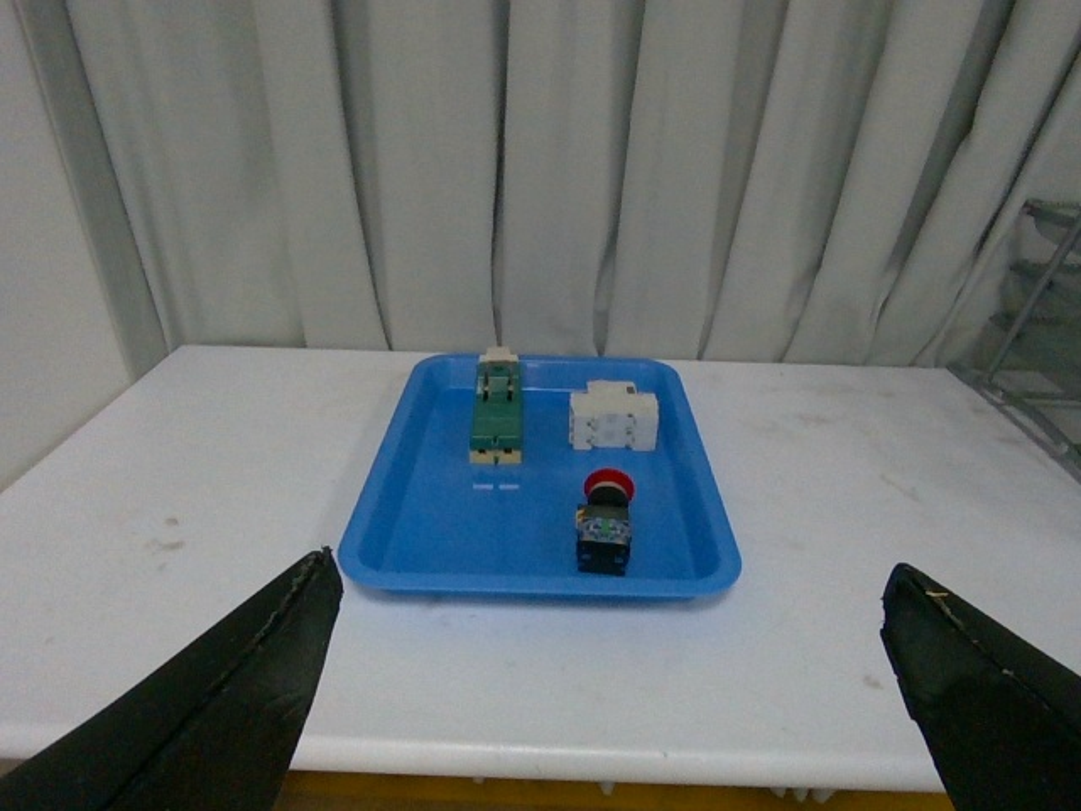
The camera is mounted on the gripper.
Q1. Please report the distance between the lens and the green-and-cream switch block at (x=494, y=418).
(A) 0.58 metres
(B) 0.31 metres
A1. (A) 0.58 metres

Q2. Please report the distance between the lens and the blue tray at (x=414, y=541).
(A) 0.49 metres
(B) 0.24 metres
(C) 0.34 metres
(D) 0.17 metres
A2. (A) 0.49 metres

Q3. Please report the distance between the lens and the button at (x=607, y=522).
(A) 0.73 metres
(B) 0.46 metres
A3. (B) 0.46 metres

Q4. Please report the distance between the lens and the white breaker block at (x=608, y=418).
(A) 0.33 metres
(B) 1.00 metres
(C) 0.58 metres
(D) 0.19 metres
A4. (C) 0.58 metres

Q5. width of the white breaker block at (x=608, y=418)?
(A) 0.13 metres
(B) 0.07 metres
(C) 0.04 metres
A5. (B) 0.07 metres

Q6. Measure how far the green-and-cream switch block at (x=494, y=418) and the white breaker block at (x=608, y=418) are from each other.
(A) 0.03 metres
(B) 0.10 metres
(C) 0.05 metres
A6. (B) 0.10 metres

